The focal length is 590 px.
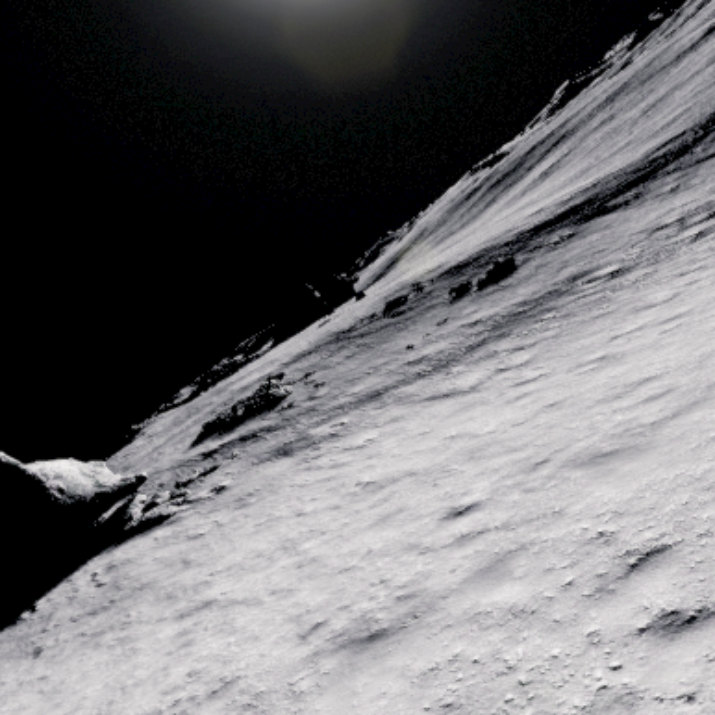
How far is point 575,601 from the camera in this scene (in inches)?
216

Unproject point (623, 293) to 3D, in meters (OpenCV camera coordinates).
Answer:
(9.36, -2.26, 19.65)

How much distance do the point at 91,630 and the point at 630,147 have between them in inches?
1904

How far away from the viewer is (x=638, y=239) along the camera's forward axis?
83.0 feet

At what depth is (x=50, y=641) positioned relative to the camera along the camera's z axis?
1507 centimetres

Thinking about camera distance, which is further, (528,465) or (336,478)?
(336,478)

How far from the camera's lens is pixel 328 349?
38067 millimetres

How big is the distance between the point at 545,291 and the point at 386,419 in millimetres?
11369

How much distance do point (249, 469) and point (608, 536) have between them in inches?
673

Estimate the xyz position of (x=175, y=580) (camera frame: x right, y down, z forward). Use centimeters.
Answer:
(-412, 520, 1460)

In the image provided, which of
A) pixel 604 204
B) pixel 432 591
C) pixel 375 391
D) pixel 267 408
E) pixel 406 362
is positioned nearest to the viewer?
pixel 432 591

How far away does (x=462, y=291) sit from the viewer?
34.7 m

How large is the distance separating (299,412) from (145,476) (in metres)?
6.73

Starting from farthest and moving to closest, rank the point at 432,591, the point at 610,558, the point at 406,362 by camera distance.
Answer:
the point at 406,362 > the point at 432,591 > the point at 610,558

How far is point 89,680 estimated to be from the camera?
1149cm

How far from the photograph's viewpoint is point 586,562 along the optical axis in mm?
6027

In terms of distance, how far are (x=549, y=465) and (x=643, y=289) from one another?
12.0m

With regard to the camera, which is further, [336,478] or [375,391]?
[375,391]

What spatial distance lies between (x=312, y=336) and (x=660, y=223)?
2833 centimetres

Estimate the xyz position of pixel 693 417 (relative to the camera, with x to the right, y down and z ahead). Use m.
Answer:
(4.86, 0.87, 7.92)

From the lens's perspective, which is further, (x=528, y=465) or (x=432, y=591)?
(x=528, y=465)

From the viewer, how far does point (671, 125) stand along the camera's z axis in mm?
42174

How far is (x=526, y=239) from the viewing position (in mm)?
38020
